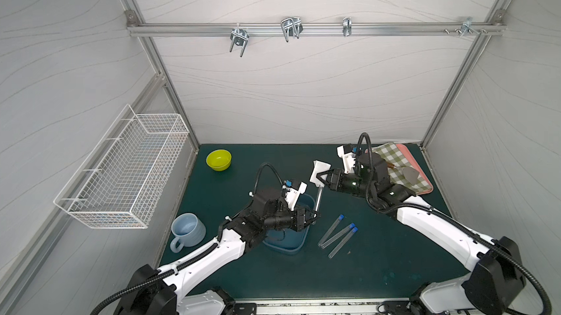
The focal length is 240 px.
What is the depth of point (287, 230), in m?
0.695
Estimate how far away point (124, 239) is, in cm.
75.8
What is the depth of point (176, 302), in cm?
41.0
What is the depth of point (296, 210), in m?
0.670
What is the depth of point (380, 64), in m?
0.944
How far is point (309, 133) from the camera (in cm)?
119.8
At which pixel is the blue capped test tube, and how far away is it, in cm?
(341, 217), 96.8 cm
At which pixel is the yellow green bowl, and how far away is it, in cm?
(218, 160), 113.9 cm
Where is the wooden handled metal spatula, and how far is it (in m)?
(412, 173), 1.104 m
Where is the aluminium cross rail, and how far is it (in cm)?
(241, 31), 78.9 cm
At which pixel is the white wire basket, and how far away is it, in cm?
(115, 187), 68.0 cm
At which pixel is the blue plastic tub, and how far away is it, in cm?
(286, 241), 90.2 cm
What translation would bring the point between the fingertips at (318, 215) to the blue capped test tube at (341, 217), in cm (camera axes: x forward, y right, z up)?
21.3, 10.7, -5.2
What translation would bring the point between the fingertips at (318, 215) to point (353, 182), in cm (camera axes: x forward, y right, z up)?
-7.9, 9.3, 10.9
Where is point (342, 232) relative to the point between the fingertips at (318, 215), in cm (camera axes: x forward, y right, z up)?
16.0, 10.0, -9.9
